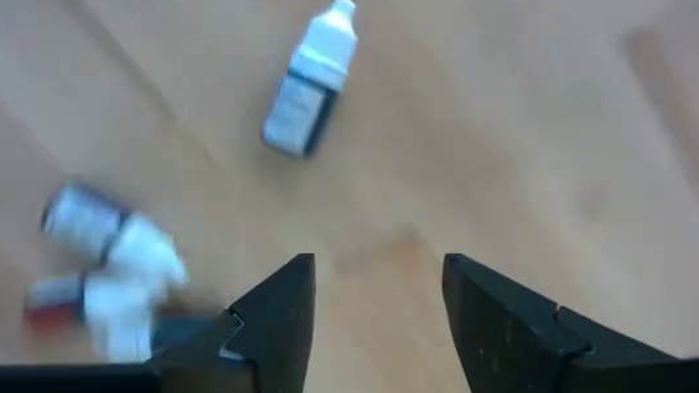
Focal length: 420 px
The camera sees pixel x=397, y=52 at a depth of 13.4 cm.
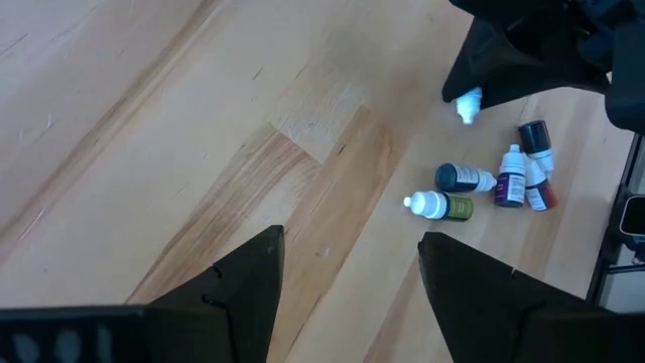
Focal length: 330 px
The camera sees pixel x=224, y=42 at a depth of 17.3 cm.
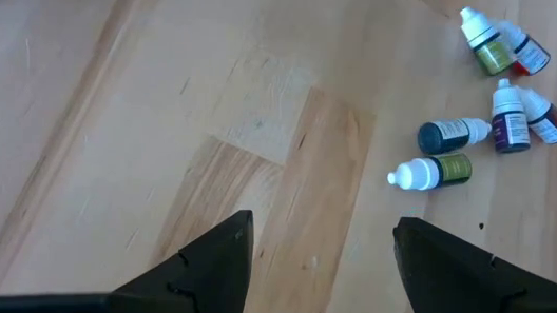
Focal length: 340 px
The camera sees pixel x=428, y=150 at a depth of 19.2 cm.
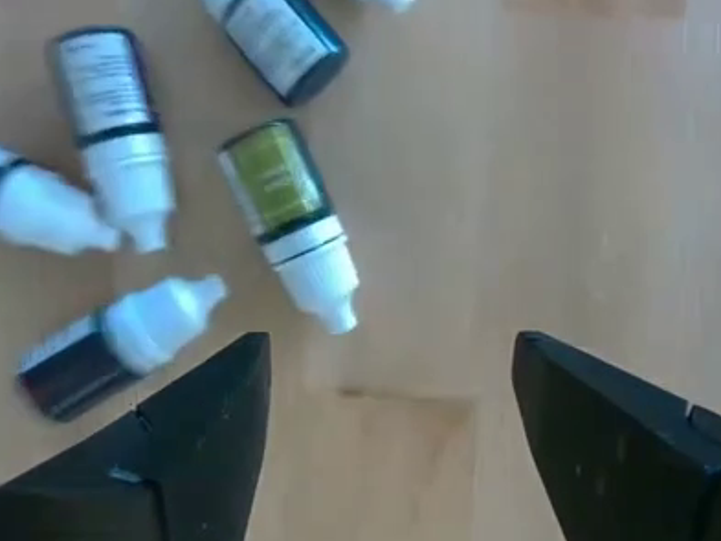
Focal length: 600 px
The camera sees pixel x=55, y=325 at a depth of 14.4 cm.
